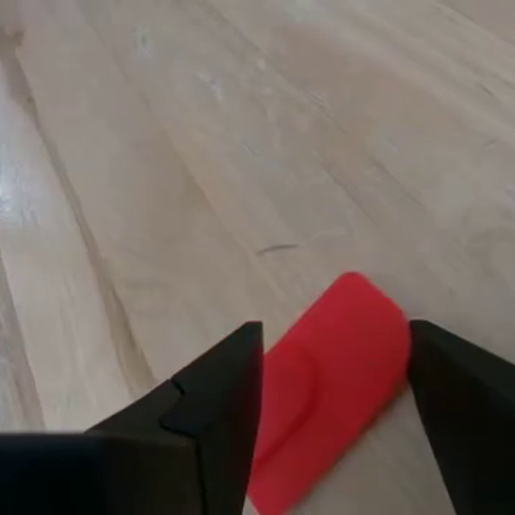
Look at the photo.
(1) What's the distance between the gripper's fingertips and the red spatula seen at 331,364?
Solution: 0.8 centimeters.
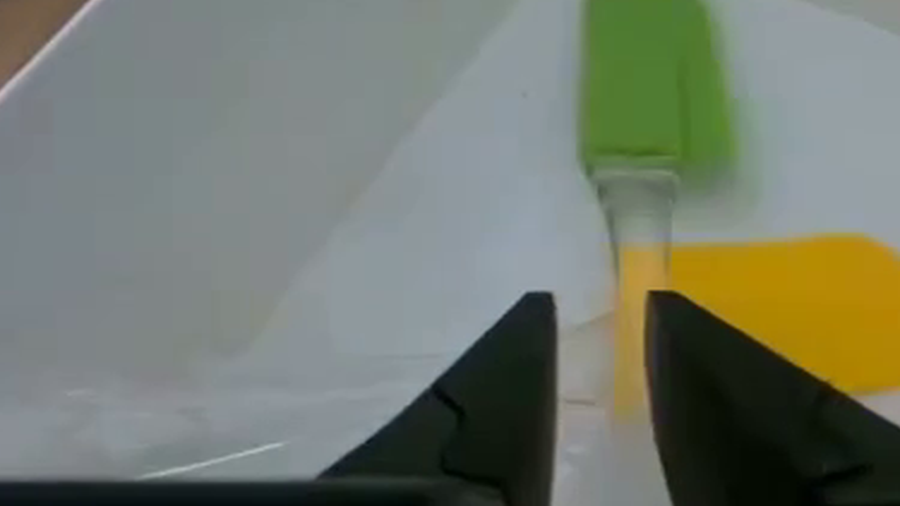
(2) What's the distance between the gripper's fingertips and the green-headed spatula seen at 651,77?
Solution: 7.5 centimeters.
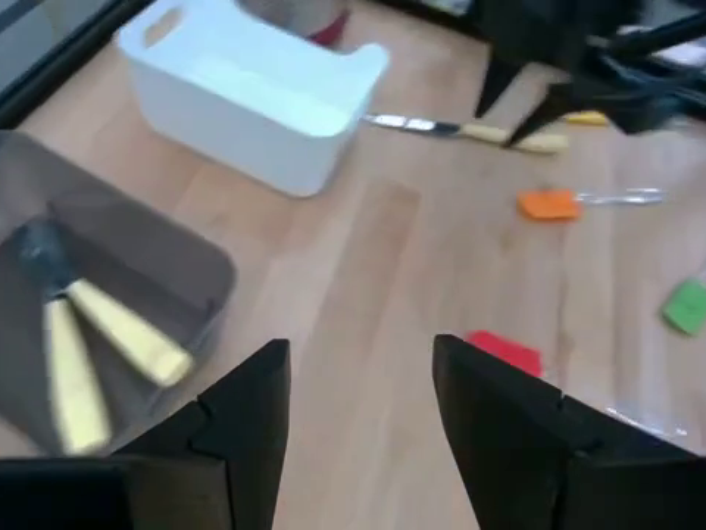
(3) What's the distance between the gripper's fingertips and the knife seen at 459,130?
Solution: 43.7 centimeters.
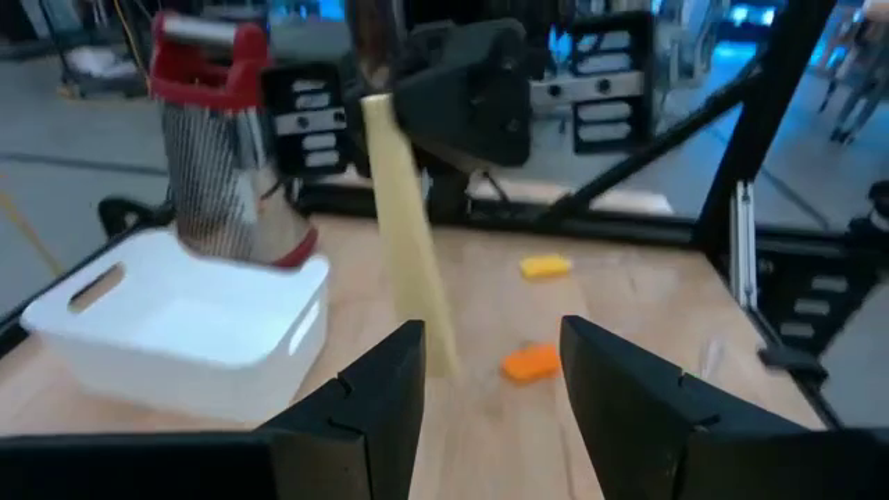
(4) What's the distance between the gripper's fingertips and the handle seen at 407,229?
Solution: 5.2 centimeters.
